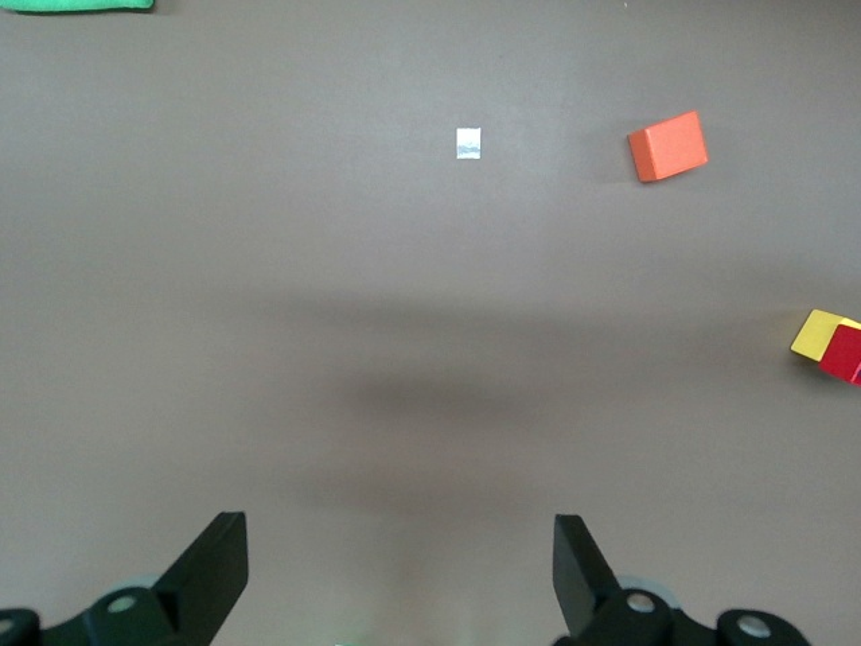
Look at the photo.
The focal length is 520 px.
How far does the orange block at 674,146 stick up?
1.8 inches
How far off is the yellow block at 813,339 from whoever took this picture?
21.3 inches
